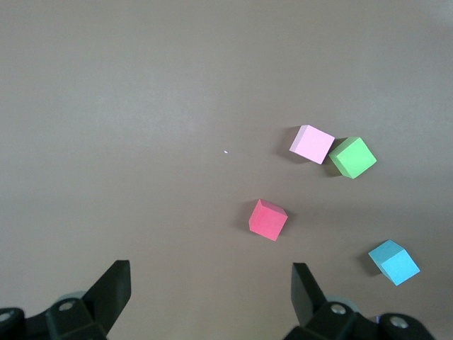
(1) Sweeping your eyes across the image from right to left, which do you reach first, the pink block located at 267,219 or the green block located at 352,157? Format: JSON
Solution: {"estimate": "the green block"}
(2) Treating the picture as a map oriented with north at the top, which is further south: the blue block located at 392,258 or the green block located at 352,157? Format: JSON
Solution: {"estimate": "the blue block"}
(3) As the camera sees it, on which side, right or left, is the pink block located at 267,219 free to be touched without a sideways swipe also catching the blue block located at 392,258? Format: JSON
Solution: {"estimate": "left"}
